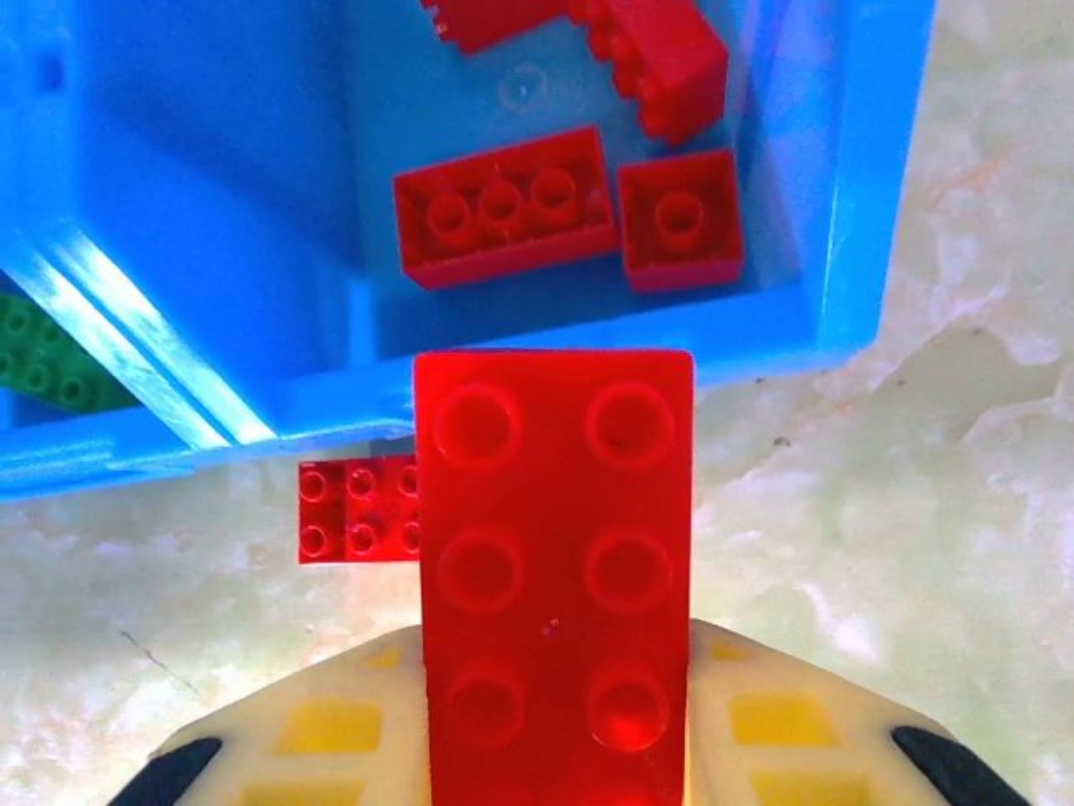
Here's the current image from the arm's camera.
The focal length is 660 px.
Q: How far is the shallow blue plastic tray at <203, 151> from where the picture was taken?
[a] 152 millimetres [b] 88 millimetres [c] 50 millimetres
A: a
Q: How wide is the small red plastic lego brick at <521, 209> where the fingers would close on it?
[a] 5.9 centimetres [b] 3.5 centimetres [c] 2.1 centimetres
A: b
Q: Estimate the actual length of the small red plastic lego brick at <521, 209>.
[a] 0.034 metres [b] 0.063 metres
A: b
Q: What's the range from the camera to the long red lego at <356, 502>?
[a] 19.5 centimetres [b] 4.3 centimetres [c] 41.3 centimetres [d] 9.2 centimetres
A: a
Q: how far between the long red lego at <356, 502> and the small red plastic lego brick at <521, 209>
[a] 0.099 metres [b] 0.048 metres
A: a
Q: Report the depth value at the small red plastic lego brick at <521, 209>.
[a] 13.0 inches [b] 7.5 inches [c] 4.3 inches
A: b
